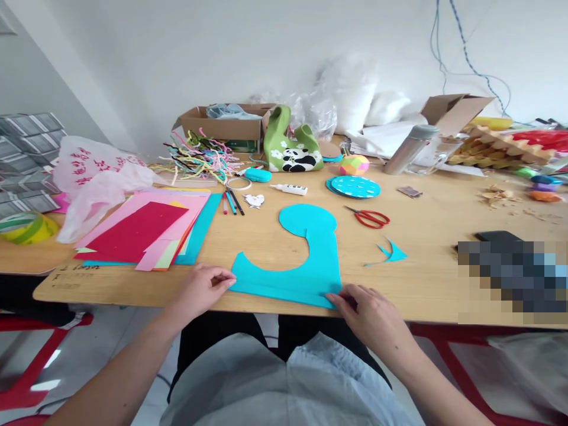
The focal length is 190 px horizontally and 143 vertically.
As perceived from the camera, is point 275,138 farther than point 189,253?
Yes

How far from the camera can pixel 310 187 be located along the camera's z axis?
637 millimetres

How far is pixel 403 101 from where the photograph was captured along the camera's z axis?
976mm

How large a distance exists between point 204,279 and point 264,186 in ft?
1.40

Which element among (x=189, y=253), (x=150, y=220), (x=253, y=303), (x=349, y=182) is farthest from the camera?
(x=349, y=182)

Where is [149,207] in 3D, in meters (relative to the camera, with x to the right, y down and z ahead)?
(-0.386, -0.020, 0.478)

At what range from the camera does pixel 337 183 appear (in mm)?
644

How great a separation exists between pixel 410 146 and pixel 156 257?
84.7 cm

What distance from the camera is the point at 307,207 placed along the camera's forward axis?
1.803 feet

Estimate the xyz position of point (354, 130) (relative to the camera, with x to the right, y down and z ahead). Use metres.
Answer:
(0.357, -0.566, 1.036)

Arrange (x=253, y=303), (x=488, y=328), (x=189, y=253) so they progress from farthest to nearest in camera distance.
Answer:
(x=488, y=328), (x=189, y=253), (x=253, y=303)

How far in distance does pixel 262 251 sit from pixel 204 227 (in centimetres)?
17.2

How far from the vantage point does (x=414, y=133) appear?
627 millimetres

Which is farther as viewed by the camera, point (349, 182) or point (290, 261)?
point (349, 182)

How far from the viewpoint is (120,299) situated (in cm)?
29.7

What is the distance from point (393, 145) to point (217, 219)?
0.84 meters

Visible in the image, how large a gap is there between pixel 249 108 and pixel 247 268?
0.96 meters

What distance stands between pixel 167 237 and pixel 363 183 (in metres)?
0.62

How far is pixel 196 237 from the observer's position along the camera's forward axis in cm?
41.5

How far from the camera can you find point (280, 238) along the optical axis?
1.456 ft

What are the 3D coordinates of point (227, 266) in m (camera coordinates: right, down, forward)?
(-0.119, 0.147, 0.370)

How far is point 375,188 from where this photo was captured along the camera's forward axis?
63.5 cm
